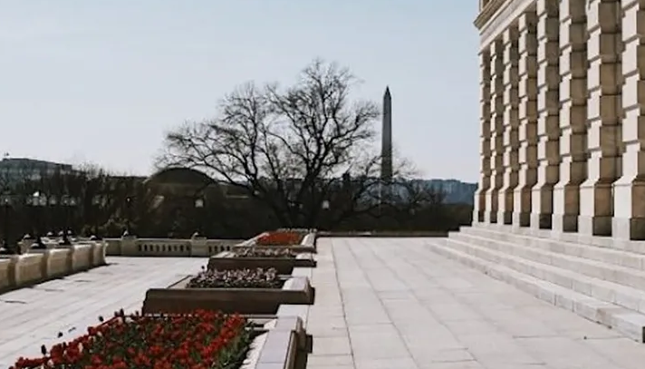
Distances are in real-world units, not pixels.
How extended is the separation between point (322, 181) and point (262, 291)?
45.3 m

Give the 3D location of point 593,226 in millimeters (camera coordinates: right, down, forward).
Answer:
(5285, 812, 17832)

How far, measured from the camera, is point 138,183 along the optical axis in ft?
234

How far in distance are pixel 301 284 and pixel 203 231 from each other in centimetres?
4758

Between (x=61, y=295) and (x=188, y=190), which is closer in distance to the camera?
(x=61, y=295)

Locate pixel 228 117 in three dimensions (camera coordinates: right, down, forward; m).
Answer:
(-5.99, -4.29, 59.16)

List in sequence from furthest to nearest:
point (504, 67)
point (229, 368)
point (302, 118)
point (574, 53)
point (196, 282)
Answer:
point (302, 118) → point (504, 67) → point (574, 53) → point (196, 282) → point (229, 368)

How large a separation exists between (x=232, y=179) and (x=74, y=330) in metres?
48.0

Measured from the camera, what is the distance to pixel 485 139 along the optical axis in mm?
32302

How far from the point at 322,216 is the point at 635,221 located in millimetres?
46453

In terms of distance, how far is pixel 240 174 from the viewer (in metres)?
60.1

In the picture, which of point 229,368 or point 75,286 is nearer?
point 229,368

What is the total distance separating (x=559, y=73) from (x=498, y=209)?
7.66 m

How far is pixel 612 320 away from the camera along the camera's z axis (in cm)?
1125

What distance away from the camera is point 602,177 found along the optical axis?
1786cm

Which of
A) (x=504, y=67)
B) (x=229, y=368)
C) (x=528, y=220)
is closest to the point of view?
(x=229, y=368)

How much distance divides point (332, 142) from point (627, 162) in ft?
142

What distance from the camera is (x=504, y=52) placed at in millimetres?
29244

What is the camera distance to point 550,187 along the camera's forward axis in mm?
22453

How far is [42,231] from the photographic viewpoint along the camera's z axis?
67.6 meters

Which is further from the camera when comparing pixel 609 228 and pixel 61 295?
pixel 61 295

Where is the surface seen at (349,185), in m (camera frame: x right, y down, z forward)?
(1.73, 0.06, 59.73)

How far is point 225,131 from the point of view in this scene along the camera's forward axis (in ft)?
192
